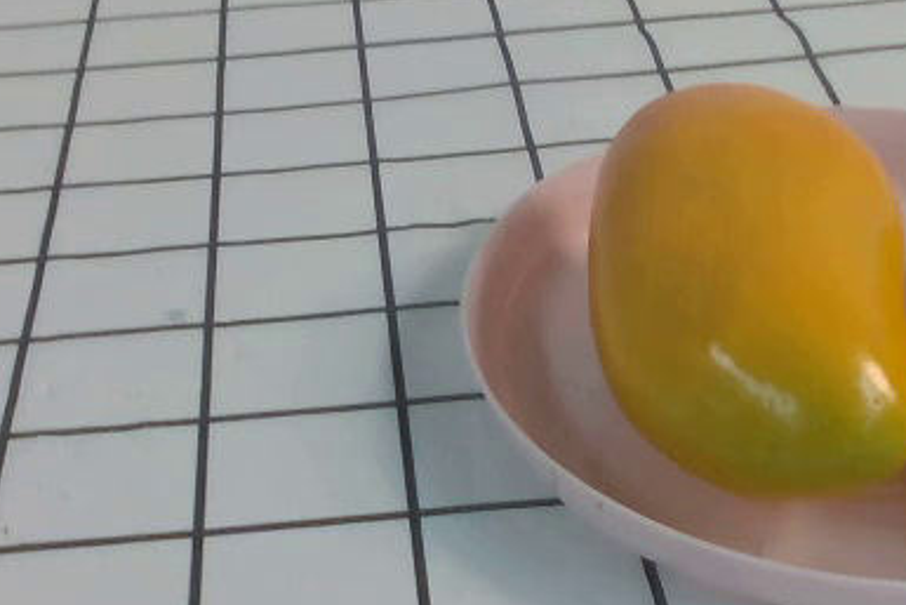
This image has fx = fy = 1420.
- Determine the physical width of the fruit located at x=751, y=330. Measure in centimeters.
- 6.3 cm.
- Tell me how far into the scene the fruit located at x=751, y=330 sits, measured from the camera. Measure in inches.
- 10.9 in.
